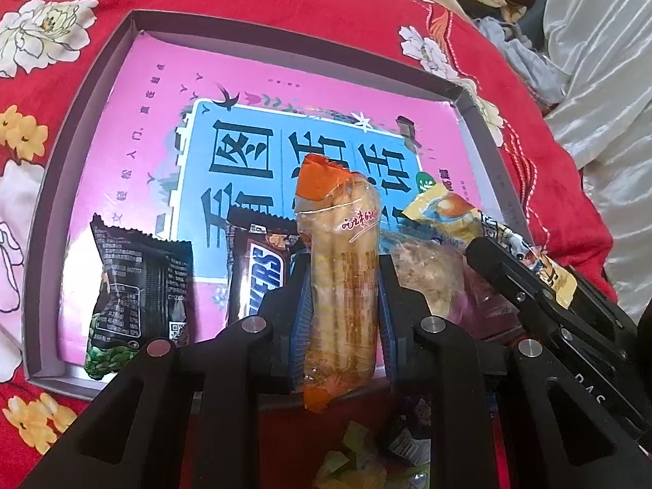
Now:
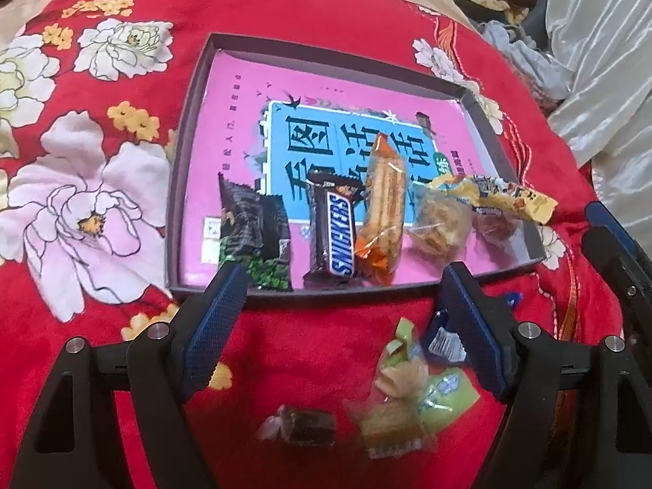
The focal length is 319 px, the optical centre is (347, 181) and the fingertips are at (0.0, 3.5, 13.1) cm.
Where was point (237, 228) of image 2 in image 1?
[109, 304]
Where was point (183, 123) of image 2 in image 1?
[64, 137]
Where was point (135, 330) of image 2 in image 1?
[14, 413]
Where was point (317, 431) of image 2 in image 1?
out of view
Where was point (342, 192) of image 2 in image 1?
[273, 245]
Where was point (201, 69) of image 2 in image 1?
[111, 58]
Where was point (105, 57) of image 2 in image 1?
[11, 47]
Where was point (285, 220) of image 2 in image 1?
[183, 289]
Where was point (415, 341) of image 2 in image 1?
[369, 447]
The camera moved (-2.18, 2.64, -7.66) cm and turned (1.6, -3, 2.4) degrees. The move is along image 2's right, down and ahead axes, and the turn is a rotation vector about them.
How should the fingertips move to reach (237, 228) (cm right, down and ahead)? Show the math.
Match in image 1: (109, 304)
Lens distortion: too large to triangulate
Depth by eye: about 16.7 cm
Right of the camera: about -6.0 cm
Down from the camera: about 2.5 cm
Offset = (right, down, depth) - fingertips = (-6.0, 2.5, 16.7) - (0.0, 3.5, 13.1) = (-6.0, -1.0, 3.6) cm
Between the fingers? no
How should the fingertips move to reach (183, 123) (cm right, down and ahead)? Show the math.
Match in image 1: (64, 137)
Lens distortion: too large to triangulate
Depth by eye: about 19.3 cm
Right of the camera: about -11.1 cm
Down from the camera: about -3.9 cm
Offset = (right, down, depth) - fingertips = (-11.1, -3.9, 19.3) - (0.0, 3.5, 13.1) = (-11.1, -7.4, 6.2) cm
Between the fingers? no
